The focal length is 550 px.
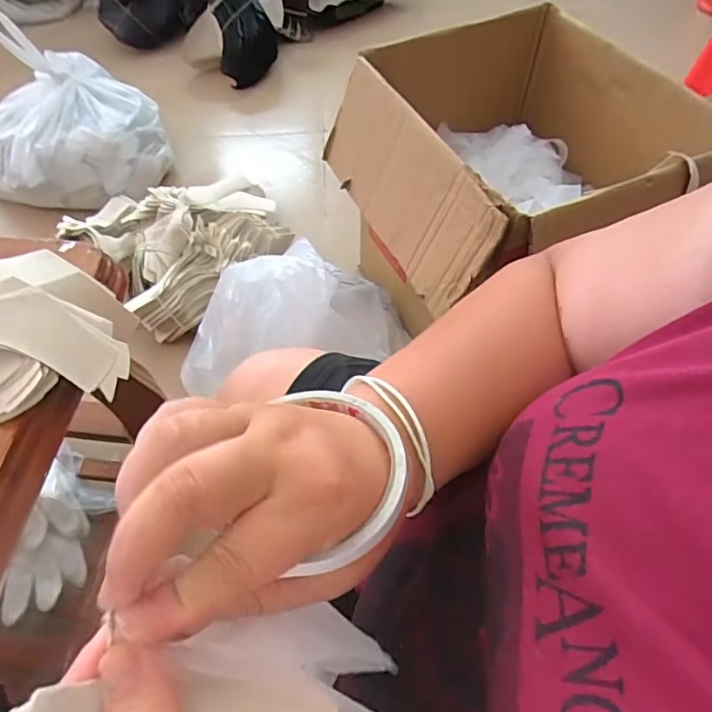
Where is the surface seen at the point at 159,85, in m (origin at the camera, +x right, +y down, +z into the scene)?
(-0.513, -0.706, 1.387)

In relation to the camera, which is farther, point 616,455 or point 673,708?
point 616,455

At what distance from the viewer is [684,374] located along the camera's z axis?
215mm

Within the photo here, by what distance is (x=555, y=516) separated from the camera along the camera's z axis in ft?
0.70

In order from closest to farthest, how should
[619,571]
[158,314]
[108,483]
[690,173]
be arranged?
[619,571], [690,173], [108,483], [158,314]

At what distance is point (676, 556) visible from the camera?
18.3cm

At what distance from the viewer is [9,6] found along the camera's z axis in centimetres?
153.6

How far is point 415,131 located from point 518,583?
58.4 centimetres

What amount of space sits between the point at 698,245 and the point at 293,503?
20.8cm

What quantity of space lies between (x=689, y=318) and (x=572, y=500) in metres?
0.10

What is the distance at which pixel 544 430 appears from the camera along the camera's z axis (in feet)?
0.80

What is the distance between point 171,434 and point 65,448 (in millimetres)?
728

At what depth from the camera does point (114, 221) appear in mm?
1078

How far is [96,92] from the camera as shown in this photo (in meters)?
1.15

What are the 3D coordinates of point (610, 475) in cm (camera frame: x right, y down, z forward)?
(9.2, 4.3, 20.9)

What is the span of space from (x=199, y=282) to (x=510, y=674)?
2.851 feet

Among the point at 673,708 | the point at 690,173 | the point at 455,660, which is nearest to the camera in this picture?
the point at 673,708

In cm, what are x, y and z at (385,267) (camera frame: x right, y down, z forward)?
(5.2, -16.1, 99.5)

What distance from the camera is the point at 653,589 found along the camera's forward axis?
0.18 m

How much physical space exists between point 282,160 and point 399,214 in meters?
0.64

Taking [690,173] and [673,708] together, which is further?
[690,173]

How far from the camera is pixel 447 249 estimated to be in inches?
25.76

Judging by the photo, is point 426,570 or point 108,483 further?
point 108,483
